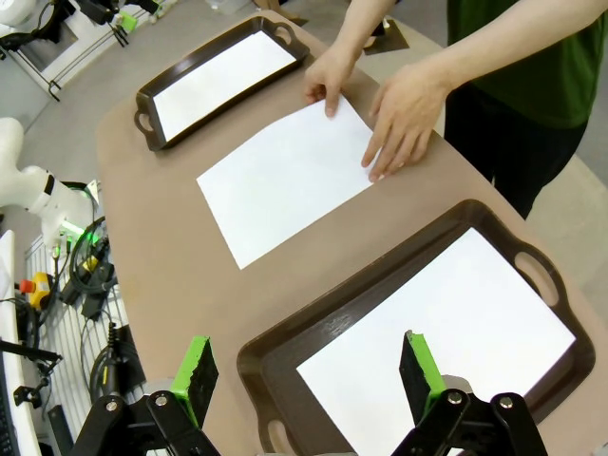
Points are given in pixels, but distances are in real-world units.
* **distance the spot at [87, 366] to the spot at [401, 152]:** 81 cm
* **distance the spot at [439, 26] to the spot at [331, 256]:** 223 cm
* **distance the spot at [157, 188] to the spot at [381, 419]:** 56 cm
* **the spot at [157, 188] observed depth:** 62 cm
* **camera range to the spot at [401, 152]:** 46 cm
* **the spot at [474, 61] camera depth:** 37 cm
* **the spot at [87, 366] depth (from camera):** 67 cm
